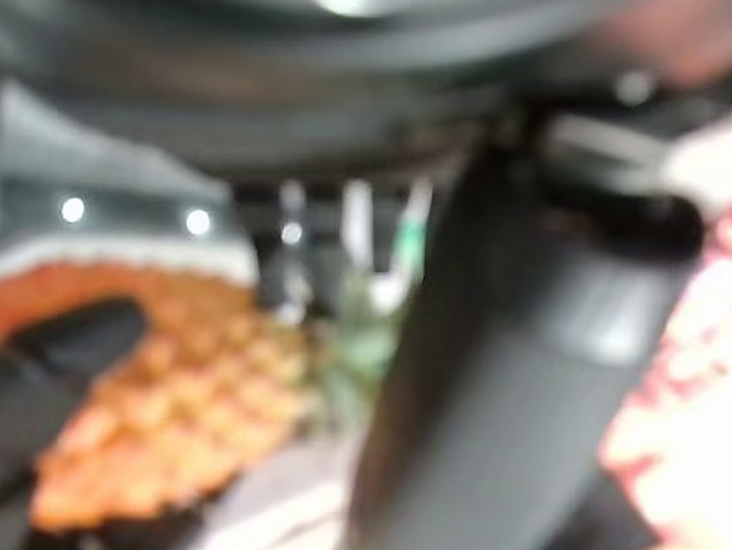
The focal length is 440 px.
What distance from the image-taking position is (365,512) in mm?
79

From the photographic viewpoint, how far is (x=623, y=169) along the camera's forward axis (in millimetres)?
52

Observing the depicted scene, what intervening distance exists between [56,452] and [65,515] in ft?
0.097

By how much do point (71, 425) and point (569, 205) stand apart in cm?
12.9

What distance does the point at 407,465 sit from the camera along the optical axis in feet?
0.215

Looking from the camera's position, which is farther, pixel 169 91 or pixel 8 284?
pixel 8 284

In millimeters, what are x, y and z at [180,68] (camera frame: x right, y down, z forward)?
(-21, -24, 54)

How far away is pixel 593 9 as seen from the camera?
0.142 feet

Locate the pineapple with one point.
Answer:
[150,405]

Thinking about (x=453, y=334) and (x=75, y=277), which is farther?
(x=75, y=277)

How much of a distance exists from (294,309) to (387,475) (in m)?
0.094

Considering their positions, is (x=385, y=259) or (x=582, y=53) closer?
(x=582, y=53)

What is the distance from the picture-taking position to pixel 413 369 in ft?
0.203

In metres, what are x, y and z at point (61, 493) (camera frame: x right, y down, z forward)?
(-0.093, 0.067, 0.129)

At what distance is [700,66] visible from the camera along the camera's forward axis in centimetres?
5.1

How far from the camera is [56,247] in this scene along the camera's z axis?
0.815 feet

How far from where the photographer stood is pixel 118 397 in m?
0.134
